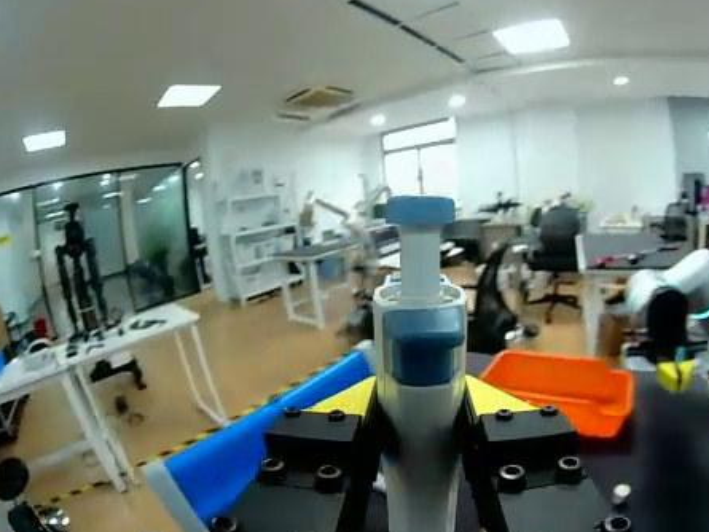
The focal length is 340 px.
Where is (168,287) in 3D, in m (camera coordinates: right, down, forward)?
(-3.287, 0.391, 5.276)

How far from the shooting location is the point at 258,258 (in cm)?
474.9

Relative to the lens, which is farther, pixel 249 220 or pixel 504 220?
pixel 249 220

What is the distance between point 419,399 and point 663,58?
13.595 ft

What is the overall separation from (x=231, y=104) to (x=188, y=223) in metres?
2.55

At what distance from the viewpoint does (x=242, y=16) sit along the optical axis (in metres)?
1.85

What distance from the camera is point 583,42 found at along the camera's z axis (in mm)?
2166

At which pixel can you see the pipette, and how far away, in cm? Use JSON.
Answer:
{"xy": [419, 316], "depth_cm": 8.6}

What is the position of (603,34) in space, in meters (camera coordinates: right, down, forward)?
(2.146, -2.156, 1.906)

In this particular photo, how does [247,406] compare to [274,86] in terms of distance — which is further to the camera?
[274,86]

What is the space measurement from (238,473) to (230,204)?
4.61 meters

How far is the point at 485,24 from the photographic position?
7.083 feet

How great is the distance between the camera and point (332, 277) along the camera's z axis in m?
5.37

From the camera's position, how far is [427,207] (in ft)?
0.27

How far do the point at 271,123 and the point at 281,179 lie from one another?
0.93 metres

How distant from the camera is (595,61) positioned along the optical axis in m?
2.40

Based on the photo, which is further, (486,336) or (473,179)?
(473,179)

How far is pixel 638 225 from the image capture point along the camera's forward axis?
2.58 metres
